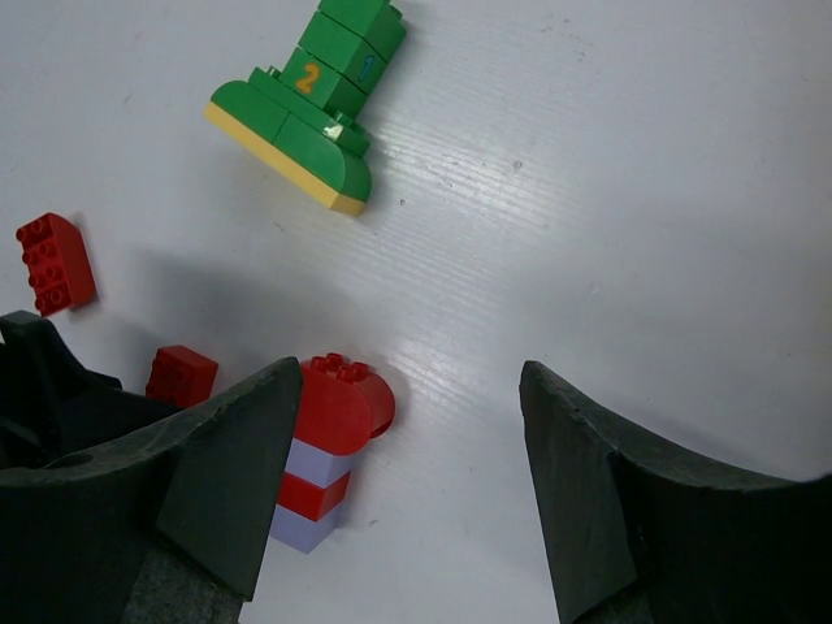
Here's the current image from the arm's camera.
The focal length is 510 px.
Operator: Estimate the left/right move needed to align the gripper with the green lego at (330,42). Answer in centimetres.
Robot: left 4.3
Operator: Along the approach direction, how far is the green lego at (330,42) past the fingertips, in centimetres? Just the number.
Robot: 17.8
Operator: 30 cm forward along the gripper axis — would that still leave it short of the red lego brick at (56,259)? Return a boolean.
Robot: false
Operator: Could you work out how far sideways the hand must move to line up with the red lego brick at (56,259), in centimetres?
Robot: left 23.7
